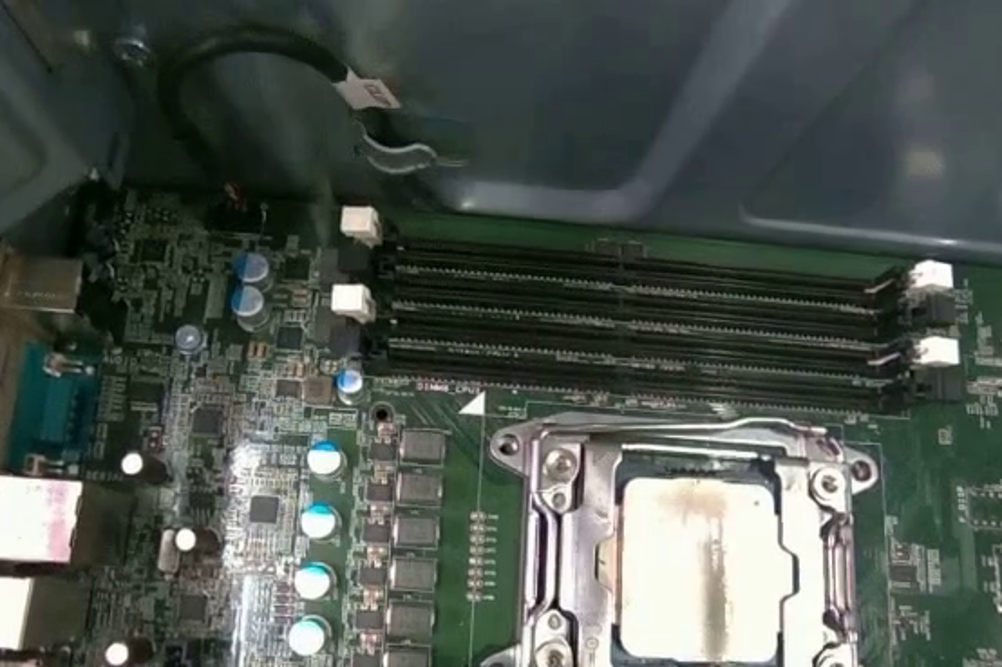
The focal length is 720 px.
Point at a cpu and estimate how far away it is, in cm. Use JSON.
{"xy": [702, 570], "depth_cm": 17.6}
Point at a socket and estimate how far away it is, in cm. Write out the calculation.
Pixel: (565, 566)
Edges: (524, 573), (855, 583)
Apparent size = √((855 - 524)² + (583 - 573)²) = 331 px
Actual size ≈ 8.4 cm
Distance from the camera = focal length · actual size / apparent size = 720 · 8.4 / 331 = 18.3 cm
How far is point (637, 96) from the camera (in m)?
0.154
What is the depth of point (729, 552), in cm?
17.7
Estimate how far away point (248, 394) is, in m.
0.183
